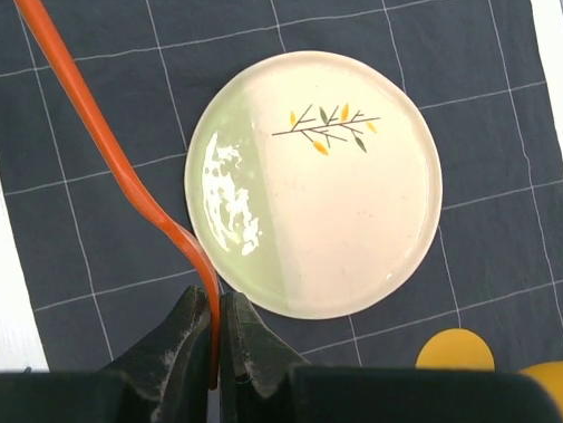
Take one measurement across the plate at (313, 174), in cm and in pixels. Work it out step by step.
True span ≈ 20.9 cm
Edge pixels: (245, 71), (382, 297)
Span in the image = √((382 − 245)² + (297 − 71)²) = 264 px
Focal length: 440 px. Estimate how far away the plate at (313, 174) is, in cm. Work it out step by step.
Depth = focal length × true span / span in the image = 440 × 20.9 / 264 = 34.8 cm
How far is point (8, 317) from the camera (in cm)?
32.3
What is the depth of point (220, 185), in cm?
33.9
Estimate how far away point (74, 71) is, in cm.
12.3
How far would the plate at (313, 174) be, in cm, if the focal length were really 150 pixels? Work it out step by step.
Depth = focal length × true span / span in the image = 150 × 20.9 / 264 = 11.9 cm
